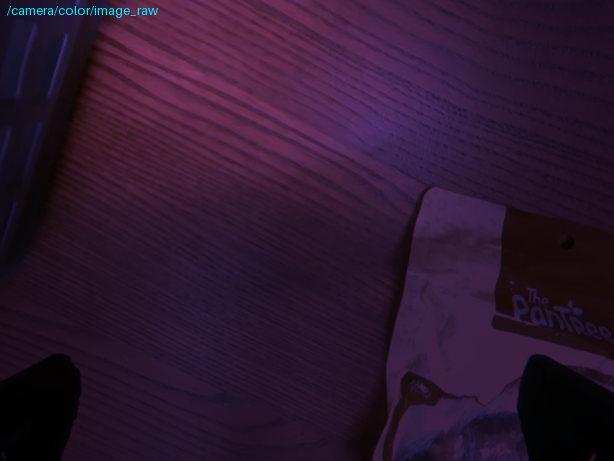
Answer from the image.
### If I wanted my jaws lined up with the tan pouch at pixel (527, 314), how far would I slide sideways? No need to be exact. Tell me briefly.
Should be 11cm to the right.

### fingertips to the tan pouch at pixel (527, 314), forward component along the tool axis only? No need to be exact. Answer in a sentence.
That'd be 9cm.

